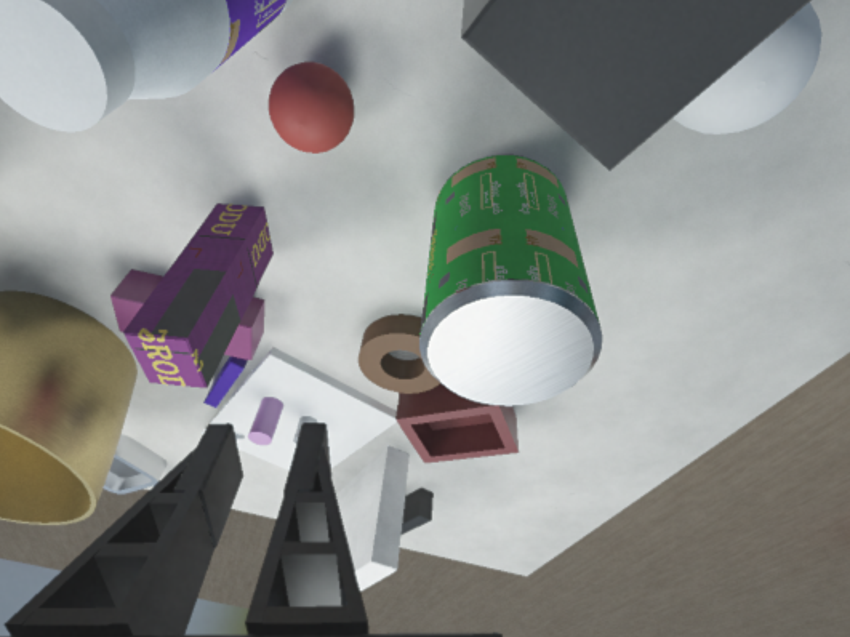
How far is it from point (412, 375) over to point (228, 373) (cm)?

13.8

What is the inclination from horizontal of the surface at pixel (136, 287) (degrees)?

90

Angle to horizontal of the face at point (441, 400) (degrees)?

90

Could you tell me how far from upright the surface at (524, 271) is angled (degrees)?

0

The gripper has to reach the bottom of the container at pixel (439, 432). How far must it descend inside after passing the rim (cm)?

2.5

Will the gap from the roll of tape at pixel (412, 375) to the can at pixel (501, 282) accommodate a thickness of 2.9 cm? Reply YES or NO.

YES

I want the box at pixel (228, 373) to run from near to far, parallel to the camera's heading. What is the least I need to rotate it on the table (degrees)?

31

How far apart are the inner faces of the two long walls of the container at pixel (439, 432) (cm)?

4.7

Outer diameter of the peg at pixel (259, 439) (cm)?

2.0

